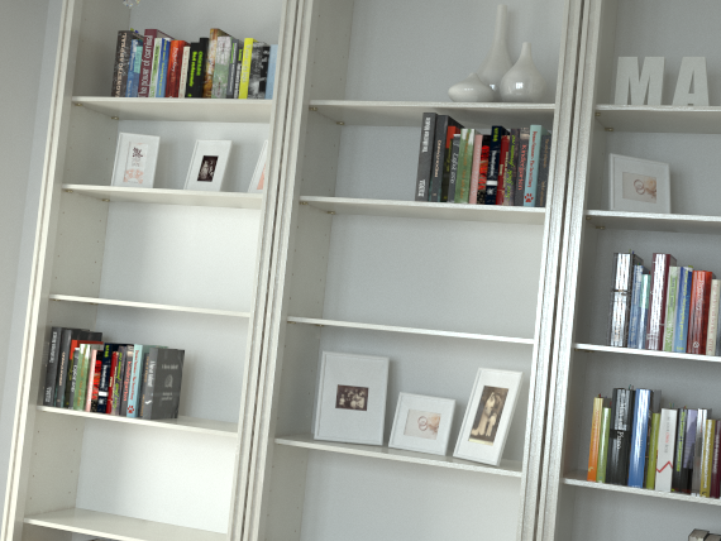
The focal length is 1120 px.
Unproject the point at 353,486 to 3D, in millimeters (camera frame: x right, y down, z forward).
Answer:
(-24, 763, 3966)

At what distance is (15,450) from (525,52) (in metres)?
2.28

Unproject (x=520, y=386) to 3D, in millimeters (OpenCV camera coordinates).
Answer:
(508, 367, 3543)

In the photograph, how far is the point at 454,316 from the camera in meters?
3.88

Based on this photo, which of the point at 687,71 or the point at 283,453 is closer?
the point at 687,71

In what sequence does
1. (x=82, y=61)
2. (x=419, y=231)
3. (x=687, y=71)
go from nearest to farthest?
(x=687, y=71) < (x=419, y=231) < (x=82, y=61)

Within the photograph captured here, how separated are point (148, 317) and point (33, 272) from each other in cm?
48

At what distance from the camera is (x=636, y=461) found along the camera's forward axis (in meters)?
3.31

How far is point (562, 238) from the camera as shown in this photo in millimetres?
3404

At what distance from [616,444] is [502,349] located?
606 mm

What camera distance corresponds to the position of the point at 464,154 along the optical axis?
3566 mm

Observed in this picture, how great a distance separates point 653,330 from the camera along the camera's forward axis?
3.33 m

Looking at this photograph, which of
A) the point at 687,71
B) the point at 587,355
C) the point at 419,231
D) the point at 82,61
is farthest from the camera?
the point at 82,61

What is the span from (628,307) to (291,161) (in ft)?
3.96

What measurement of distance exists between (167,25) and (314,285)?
126cm

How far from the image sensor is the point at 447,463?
3.50 m

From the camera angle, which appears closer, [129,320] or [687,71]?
[687,71]

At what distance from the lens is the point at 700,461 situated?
128 inches

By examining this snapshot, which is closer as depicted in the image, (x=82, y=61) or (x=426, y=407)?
(x=426, y=407)

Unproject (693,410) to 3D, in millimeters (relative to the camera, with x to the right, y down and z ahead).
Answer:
(977, 410, 3260)

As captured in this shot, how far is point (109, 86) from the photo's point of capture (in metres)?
4.42

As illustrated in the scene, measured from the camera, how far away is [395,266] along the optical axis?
157 inches

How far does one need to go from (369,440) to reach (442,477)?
0.95 ft
